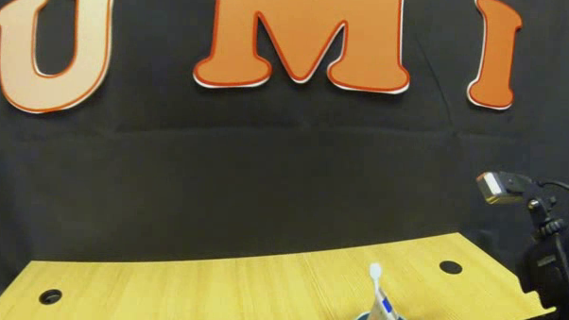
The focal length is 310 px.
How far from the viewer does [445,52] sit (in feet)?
1.628

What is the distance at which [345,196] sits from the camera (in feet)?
1.972

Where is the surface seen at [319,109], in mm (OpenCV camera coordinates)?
(62, -103, 524)

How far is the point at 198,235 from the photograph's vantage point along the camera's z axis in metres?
0.580

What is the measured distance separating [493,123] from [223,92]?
59.8cm

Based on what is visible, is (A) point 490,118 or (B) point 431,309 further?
(A) point 490,118

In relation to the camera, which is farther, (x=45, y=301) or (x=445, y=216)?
(x=445, y=216)

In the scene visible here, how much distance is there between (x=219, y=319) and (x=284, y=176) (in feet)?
1.034

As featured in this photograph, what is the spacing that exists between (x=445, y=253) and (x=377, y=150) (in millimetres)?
349

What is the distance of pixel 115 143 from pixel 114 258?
295mm

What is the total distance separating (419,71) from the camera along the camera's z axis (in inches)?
20.50

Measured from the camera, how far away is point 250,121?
1.681 feet

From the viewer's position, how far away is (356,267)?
588 mm

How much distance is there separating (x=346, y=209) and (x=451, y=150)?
0.279m

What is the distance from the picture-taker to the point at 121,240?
1.786 ft

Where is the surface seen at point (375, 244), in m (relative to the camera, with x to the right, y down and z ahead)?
(0.222, 0.225, 0.674)

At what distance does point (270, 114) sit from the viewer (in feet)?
1.687

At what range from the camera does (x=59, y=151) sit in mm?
452

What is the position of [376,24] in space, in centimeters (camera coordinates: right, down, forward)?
(16.1, -28.0, 47.1)

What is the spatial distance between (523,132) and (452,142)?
27.0 centimetres

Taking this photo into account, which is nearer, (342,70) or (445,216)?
(342,70)
